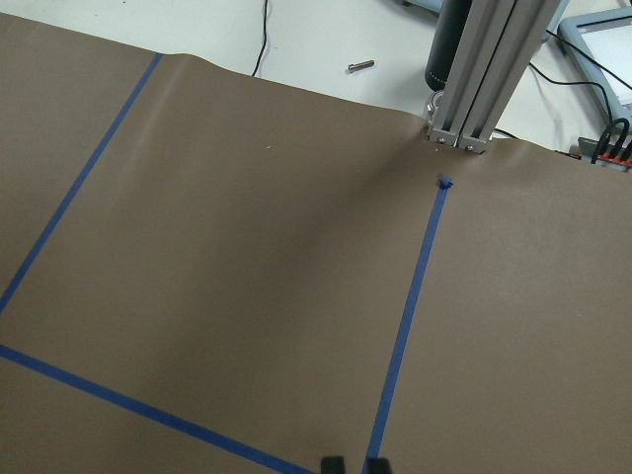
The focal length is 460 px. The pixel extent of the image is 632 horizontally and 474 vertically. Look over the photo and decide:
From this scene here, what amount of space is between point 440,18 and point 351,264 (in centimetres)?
37.4

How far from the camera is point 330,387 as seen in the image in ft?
1.394

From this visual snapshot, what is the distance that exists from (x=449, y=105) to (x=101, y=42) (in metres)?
0.470

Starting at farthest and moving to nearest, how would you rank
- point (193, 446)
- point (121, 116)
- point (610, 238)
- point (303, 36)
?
point (303, 36)
point (121, 116)
point (610, 238)
point (193, 446)

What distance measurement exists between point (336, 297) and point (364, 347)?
0.056m

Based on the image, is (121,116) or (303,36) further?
(303,36)

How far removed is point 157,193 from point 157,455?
271 mm

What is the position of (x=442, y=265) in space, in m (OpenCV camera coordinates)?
(0.129, 0.030, 0.470)

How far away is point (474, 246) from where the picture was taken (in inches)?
18.80

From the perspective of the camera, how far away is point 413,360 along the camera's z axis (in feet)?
1.418

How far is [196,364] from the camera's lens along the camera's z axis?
439mm

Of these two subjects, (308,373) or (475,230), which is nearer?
(308,373)

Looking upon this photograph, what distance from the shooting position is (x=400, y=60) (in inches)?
28.37

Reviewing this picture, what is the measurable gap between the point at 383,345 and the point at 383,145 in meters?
0.230

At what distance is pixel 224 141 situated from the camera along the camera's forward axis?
0.543 m

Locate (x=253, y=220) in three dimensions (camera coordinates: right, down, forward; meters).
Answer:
(-0.070, -0.016, 0.499)

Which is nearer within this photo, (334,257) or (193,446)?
(193,446)

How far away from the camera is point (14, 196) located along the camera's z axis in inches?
20.59

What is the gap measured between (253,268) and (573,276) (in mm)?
326

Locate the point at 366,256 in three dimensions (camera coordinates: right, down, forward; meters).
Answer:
(0.052, 0.022, 0.477)

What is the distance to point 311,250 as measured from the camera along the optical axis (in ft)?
1.581

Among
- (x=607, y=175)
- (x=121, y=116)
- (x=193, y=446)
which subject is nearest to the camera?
(x=193, y=446)

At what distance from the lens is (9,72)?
0.601 meters
